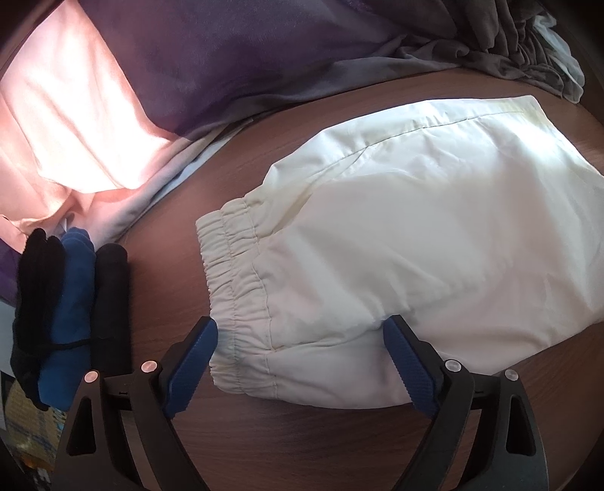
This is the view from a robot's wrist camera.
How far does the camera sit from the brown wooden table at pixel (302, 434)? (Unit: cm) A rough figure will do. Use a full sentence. The brown wooden table at pixel (302, 434) appears at a camera distance of 10 centimetres.
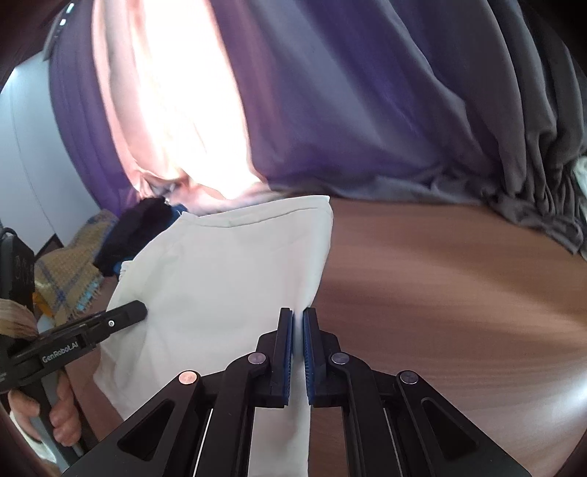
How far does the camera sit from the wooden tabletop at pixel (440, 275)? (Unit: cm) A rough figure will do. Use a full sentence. The wooden tabletop at pixel (440, 275) appears at a camera distance of 25 centimetres.
